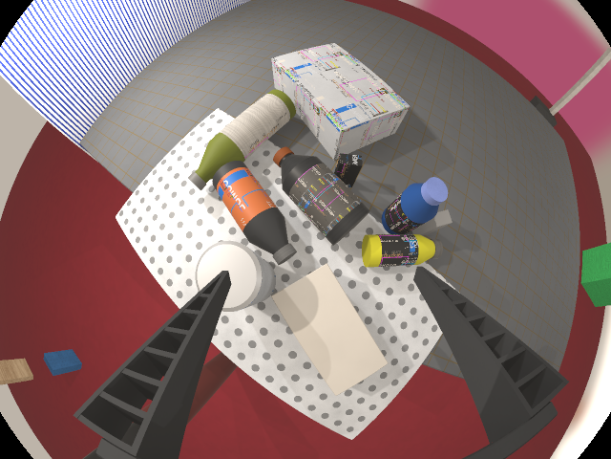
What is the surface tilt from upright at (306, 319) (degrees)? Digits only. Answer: 90
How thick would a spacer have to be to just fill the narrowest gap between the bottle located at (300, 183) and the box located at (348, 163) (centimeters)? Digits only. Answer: 0.5
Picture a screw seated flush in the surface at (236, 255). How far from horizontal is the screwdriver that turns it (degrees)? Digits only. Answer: 90
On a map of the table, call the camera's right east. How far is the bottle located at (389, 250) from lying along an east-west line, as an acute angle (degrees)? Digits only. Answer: 0
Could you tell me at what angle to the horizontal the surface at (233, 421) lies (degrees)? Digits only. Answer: 0
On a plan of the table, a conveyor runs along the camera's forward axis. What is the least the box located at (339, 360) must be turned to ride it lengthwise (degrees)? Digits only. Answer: 35
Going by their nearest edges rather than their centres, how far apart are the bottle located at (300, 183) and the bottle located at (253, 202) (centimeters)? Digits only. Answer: 2.1
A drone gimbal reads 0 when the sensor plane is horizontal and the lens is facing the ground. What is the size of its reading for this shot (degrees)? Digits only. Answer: 15
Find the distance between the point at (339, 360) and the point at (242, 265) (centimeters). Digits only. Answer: 15.3
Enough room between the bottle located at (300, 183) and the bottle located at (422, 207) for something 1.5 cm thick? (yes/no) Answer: yes
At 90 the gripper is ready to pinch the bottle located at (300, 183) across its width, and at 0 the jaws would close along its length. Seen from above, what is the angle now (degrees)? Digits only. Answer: 50
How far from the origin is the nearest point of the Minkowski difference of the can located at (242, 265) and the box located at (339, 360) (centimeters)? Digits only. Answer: 0.6
